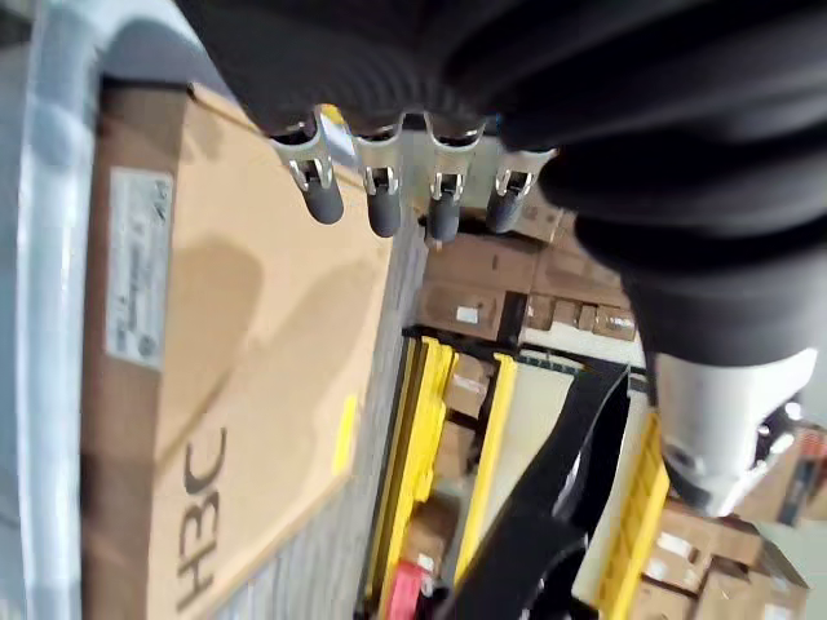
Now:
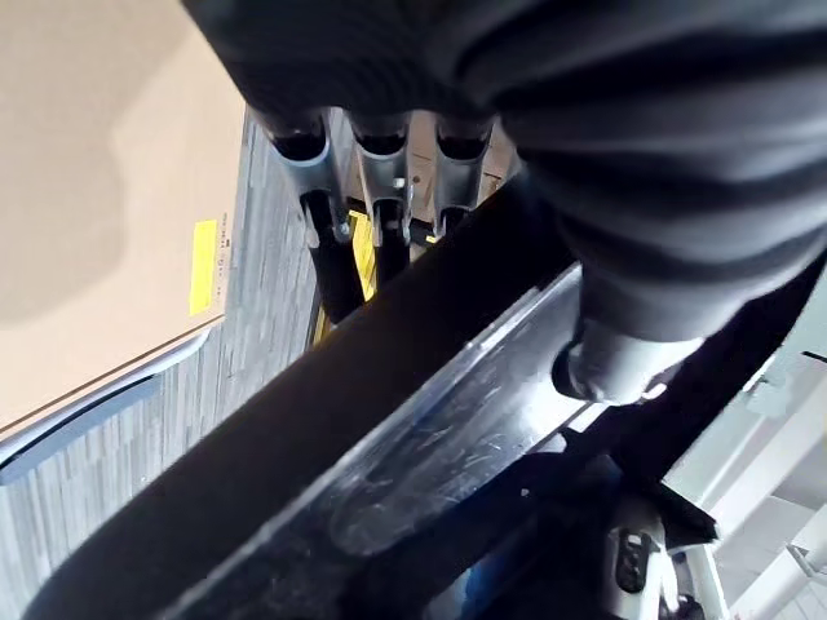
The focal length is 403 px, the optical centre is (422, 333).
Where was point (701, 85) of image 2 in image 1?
on the gripper
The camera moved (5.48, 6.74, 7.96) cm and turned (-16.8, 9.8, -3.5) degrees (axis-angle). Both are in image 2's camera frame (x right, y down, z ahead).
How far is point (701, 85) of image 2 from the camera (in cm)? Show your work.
Match in image 1: it moves with the camera, so can't triangulate
Depth by eye ≈ 4.2 cm
